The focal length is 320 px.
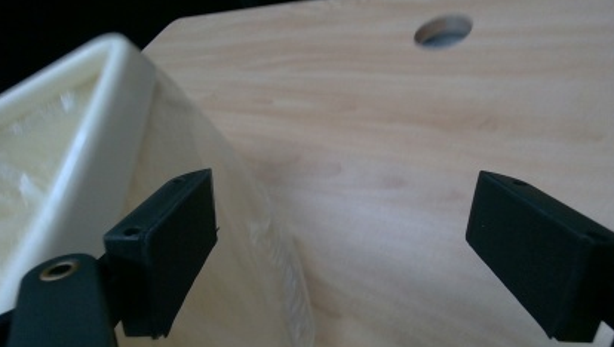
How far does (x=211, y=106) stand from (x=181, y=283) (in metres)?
0.34

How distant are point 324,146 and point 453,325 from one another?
15.8cm

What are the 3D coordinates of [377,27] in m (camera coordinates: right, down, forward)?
(0.075, -0.155, 0.339)

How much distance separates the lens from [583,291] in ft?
0.21

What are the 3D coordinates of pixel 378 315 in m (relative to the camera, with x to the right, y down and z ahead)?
(0.039, 0.078, 0.176)

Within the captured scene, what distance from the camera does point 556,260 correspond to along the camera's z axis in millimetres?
66

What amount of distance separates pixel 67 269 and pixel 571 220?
102 mm

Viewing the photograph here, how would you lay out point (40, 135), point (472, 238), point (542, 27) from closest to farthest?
point (472, 238), point (40, 135), point (542, 27)

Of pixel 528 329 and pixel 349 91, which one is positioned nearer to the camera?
pixel 528 329

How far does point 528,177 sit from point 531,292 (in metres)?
0.14

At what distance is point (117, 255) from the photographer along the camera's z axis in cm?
6.2

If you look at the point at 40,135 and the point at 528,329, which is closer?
the point at 528,329

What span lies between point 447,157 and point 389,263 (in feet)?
0.27

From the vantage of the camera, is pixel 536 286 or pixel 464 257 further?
pixel 464 257

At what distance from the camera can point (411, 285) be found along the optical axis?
0.18 metres

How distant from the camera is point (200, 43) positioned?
51.5 cm

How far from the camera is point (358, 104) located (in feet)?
0.92

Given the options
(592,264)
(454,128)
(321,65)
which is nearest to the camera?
(592,264)

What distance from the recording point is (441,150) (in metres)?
0.22

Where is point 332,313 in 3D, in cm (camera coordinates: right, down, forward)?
(1.5, 8.1, 18.6)

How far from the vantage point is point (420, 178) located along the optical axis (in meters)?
0.21

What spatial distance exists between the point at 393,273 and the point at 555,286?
0.12 meters

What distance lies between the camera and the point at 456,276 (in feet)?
0.56
